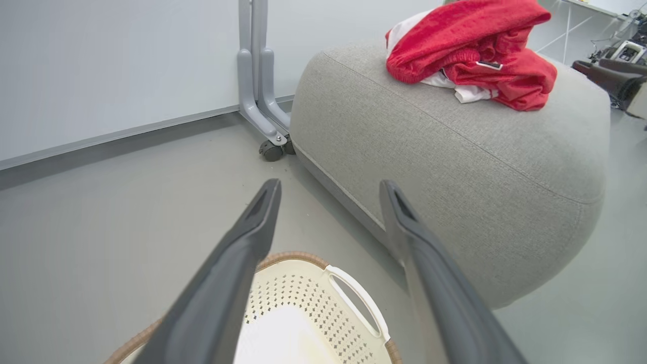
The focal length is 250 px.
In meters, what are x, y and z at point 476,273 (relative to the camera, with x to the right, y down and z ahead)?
(0.222, 0.144, 0.354)

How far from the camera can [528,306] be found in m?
0.528

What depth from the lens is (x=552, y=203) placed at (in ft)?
0.949

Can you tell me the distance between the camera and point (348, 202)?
526 millimetres

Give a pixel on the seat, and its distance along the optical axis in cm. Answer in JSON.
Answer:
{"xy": [455, 152], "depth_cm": 33.9}

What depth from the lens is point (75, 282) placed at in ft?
1.284

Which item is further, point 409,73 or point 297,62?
point 297,62

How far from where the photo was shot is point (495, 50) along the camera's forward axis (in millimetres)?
347

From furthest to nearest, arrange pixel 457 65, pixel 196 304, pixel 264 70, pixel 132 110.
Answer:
1. pixel 264 70
2. pixel 132 110
3. pixel 457 65
4. pixel 196 304

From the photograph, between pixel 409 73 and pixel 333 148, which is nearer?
pixel 409 73

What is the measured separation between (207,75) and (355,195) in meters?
0.477

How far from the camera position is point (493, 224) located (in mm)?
320

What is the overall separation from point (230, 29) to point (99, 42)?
265 millimetres

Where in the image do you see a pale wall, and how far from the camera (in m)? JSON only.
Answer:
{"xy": [101, 61], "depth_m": 0.456}

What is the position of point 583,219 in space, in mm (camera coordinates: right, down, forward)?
(313, 55, 285)

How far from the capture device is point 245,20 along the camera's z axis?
0.600 meters

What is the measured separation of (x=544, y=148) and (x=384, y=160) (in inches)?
8.34

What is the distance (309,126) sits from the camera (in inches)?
20.62

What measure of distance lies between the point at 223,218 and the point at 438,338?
1.777 ft
